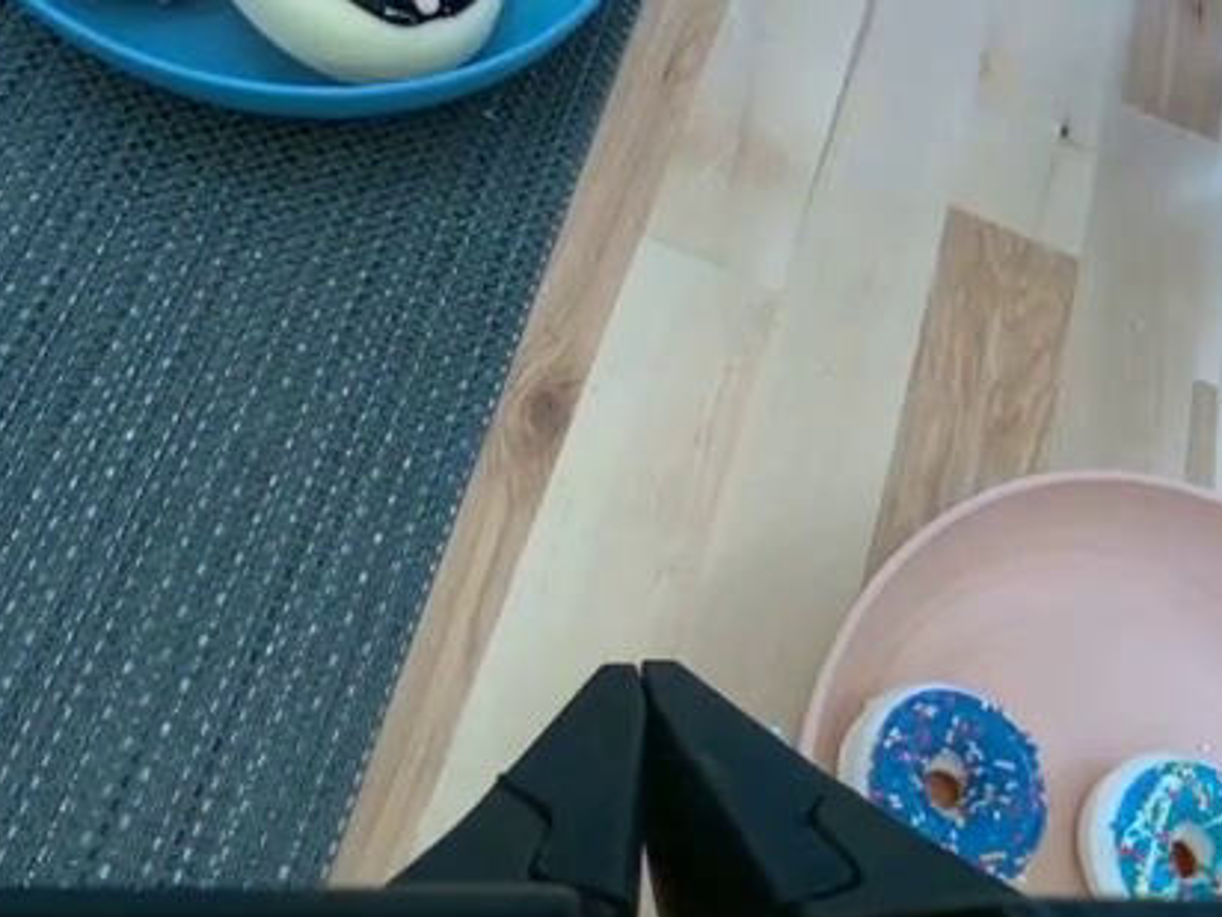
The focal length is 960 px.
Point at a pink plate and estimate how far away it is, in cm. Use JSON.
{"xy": [1101, 597], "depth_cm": 25.8}
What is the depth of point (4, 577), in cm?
21.6
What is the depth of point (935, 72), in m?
0.316
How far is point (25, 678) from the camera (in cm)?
21.0
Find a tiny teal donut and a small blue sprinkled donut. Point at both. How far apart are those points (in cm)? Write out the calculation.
Tiny teal donut: at (1181, 844), depth: about 22.6 cm
Small blue sprinkled donut: at (929, 731), depth: about 22.3 cm
Difference across the image: about 6.8 cm
Depth difference = 22.6 - 22.3 = 0.3 cm
Distance = sqrt(difference across the image^2 + depth difference^2) = sqrt(6.8^2 + 0.3^2) = 6.8 cm
